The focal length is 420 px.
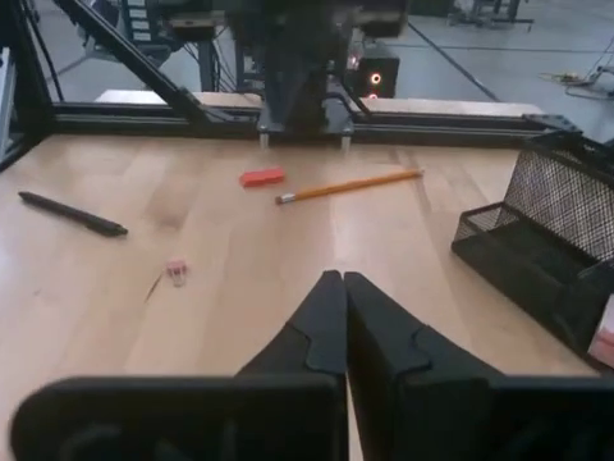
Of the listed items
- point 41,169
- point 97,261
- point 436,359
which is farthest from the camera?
point 41,169

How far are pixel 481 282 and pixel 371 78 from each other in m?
2.388

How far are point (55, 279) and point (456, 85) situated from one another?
366.6 cm

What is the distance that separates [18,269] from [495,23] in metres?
6.228

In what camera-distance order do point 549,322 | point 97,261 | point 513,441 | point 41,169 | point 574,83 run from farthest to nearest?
point 574,83, point 41,169, point 97,261, point 549,322, point 513,441

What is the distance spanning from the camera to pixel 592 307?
0.944 feet

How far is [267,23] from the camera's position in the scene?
29.5 centimetres

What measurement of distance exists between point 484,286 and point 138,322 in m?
0.271

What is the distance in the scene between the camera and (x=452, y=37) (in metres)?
4.872

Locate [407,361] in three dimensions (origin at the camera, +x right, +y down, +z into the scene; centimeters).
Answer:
(1.5, 2.0, 6.2)

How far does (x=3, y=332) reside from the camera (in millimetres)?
289

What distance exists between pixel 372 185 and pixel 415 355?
42.0cm

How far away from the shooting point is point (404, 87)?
133.07 inches

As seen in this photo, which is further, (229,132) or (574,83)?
(574,83)

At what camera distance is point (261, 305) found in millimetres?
318

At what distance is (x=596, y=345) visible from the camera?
28.3 cm

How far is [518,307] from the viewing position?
325 millimetres

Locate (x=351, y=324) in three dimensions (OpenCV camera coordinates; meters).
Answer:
(0.009, 0.019, 0.083)

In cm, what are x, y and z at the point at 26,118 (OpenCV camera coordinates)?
(-37.1, -14.8, 54.4)

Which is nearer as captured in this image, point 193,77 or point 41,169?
point 41,169

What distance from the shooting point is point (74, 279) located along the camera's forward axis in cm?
33.5

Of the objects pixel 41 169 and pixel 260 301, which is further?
pixel 41 169

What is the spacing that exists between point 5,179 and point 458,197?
50.3 centimetres
